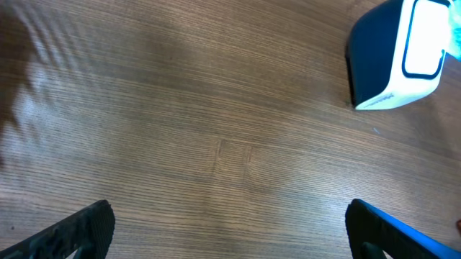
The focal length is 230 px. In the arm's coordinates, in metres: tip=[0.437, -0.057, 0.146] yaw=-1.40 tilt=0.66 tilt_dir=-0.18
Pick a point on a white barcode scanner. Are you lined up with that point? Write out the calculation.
White barcode scanner: pixel (400, 34)
Where the gripper would land if lowered vertically: (190, 183)
Offset right in the image ≈ 0.207 m
Offset up in the image ≈ 0.158 m
Image right, in the arm's axes = (cos(yaw), sin(yaw)) = (cos(-1.40), sin(-1.40)) = (0.170, -0.985)
Image up, in the arm's axes = (-sin(yaw), cos(yaw)) = (0.985, 0.170)
Move = offset right × image right + offset up × image up = 0.207 × (0.170, -0.985) + 0.158 × (0.985, 0.170) = (0.191, -0.177) m
Goal = tip + move = (0.437, -0.057) + (0.191, -0.177) = (0.628, -0.234) m
Distance to move = √(0.191² + (-0.177)²) = 0.260 m
Lined up (within 0.02 m)? 0.260 ≥ 0.02, so no
